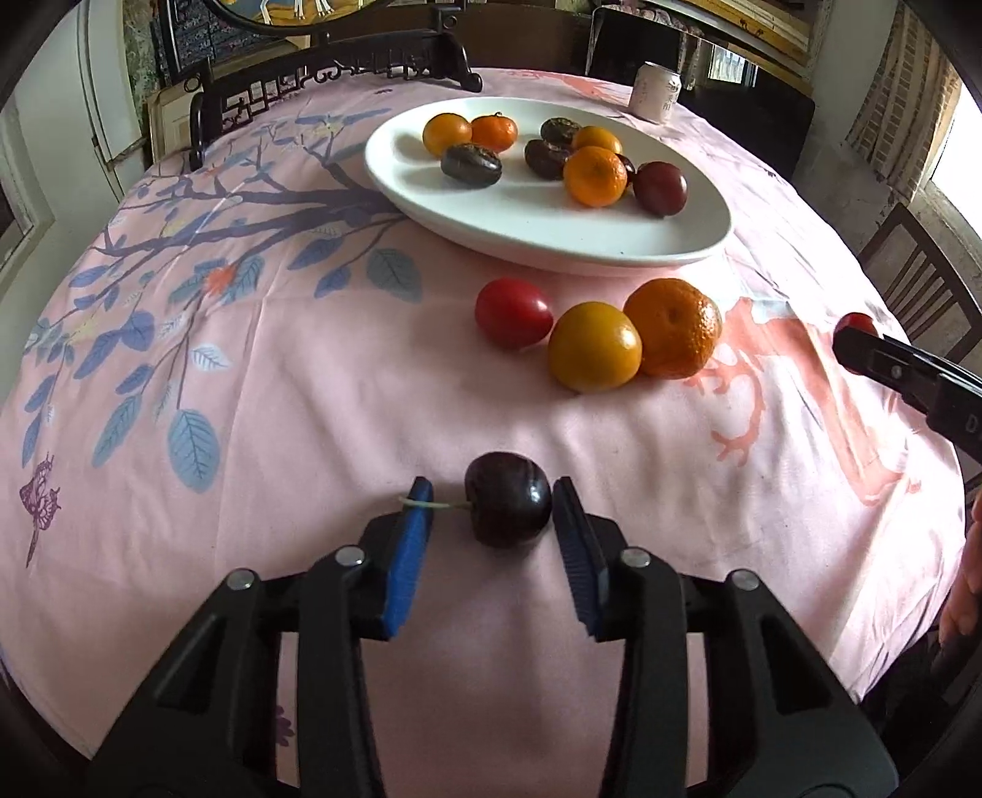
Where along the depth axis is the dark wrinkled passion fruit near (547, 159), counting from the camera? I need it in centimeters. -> 22.5 cm
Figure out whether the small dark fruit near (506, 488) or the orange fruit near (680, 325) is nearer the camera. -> the small dark fruit
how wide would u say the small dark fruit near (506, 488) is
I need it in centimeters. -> 2.5 cm
